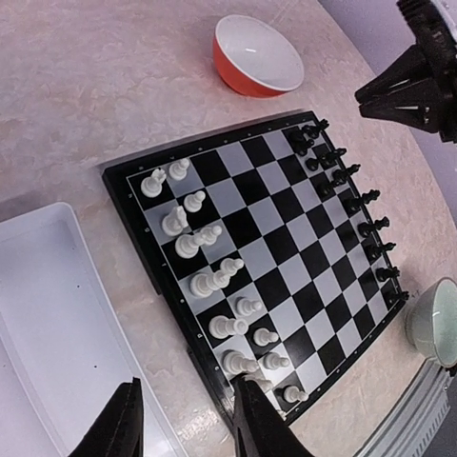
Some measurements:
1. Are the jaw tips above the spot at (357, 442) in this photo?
Yes.
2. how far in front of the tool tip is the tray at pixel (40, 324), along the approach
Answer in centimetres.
It's 11.6 cm.
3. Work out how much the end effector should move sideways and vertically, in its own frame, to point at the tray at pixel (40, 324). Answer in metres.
Move the gripper 0.110 m to the left and 0.081 m down.
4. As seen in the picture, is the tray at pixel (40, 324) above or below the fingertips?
In the picture, the tray at pixel (40, 324) is above the fingertips.
